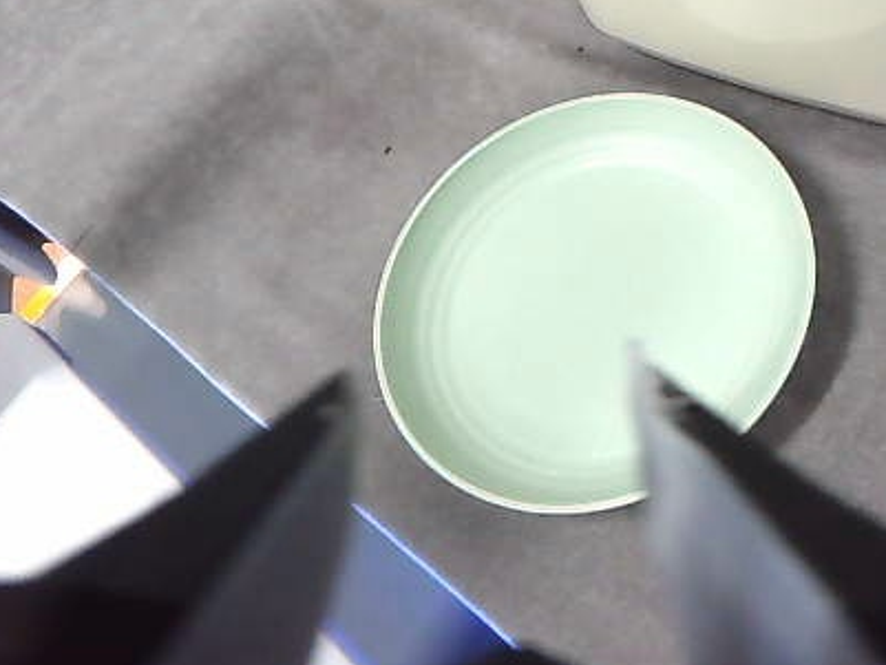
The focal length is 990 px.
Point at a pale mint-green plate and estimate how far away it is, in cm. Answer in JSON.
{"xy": [615, 219], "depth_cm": 46.3}
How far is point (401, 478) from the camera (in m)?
0.444
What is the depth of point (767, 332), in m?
0.395
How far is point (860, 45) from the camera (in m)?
0.380
